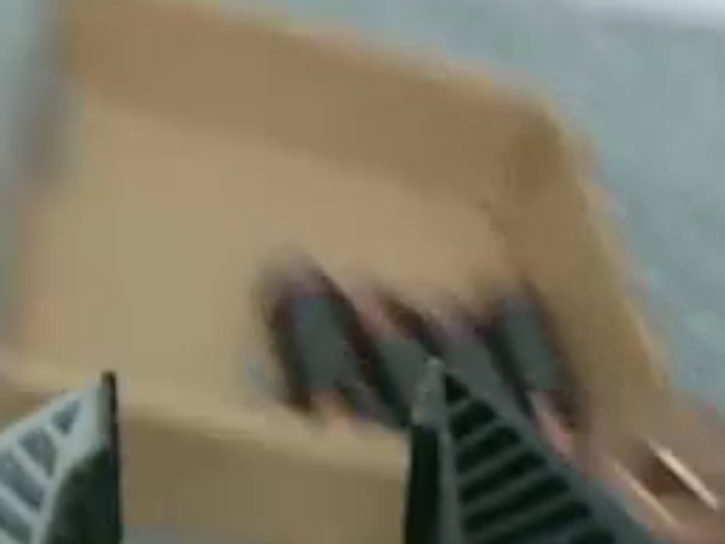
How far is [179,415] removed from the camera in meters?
0.241

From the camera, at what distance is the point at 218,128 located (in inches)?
15.11

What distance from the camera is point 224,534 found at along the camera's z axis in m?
0.263

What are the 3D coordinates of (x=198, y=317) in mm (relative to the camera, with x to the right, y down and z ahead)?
(-43, 12, 332)

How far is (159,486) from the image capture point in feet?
0.830

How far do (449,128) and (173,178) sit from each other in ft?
0.292

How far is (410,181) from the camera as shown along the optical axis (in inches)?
15.98

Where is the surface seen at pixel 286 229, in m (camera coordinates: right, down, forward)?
(-0.022, -0.012, 0.368)

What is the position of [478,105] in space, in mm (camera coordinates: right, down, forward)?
(35, -51, 392)

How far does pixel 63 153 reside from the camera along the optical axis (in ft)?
1.164

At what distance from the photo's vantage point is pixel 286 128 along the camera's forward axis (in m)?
0.387

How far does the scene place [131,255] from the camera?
33.9cm

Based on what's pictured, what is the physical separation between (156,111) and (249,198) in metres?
0.040

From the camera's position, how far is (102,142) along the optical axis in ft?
1.199
